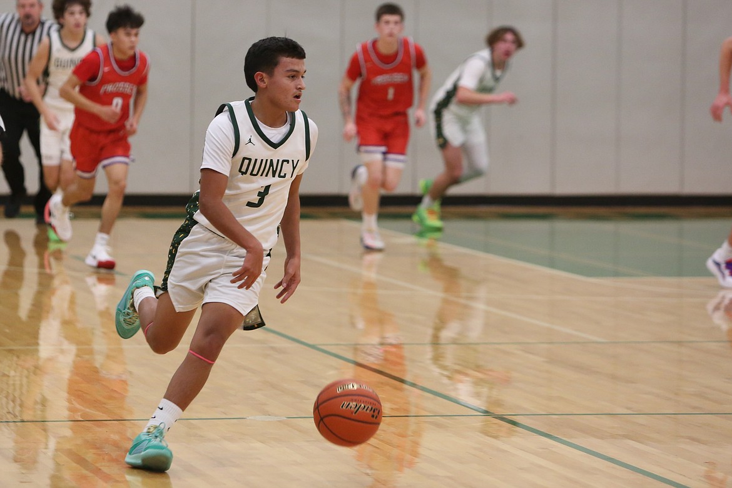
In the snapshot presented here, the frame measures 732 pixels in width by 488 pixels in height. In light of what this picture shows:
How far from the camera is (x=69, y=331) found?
13.2 metres

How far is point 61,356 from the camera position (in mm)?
11906

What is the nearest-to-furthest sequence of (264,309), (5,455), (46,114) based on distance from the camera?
(5,455), (264,309), (46,114)

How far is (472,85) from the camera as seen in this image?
23.2 meters

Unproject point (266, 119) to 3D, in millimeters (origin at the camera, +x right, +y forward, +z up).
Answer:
(-380, 8492, 475)

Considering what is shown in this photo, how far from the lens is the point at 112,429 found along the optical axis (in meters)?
9.17

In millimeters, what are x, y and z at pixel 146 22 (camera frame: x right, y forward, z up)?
(-2761, 27875, 2789)

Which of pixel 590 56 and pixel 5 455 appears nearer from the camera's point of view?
pixel 5 455

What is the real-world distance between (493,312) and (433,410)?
17.8 feet

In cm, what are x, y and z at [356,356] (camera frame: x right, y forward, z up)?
(-5, 1241, -63)

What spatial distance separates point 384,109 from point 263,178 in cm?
1297

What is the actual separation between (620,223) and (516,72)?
3.67 metres

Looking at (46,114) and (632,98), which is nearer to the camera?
(46,114)

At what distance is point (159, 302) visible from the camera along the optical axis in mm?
8805

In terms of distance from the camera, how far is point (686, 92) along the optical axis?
31.4 meters

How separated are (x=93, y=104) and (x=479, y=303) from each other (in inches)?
137

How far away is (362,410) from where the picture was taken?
8312 millimetres

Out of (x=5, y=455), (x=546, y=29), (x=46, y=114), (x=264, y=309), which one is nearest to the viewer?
(x=5, y=455)

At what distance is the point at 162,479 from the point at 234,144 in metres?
1.27

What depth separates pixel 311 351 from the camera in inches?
498

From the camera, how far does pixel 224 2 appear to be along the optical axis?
2845 centimetres

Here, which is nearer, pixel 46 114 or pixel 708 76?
pixel 46 114

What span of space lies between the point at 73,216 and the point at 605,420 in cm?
1645
